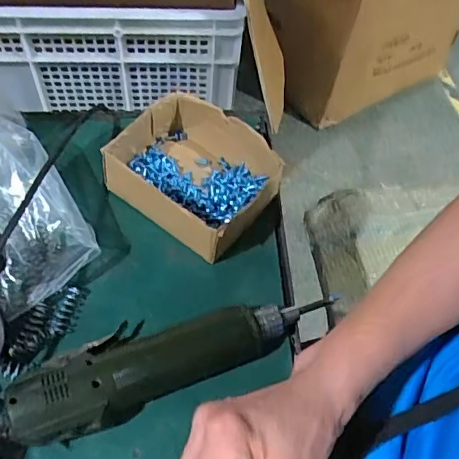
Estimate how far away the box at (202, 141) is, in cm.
47.7
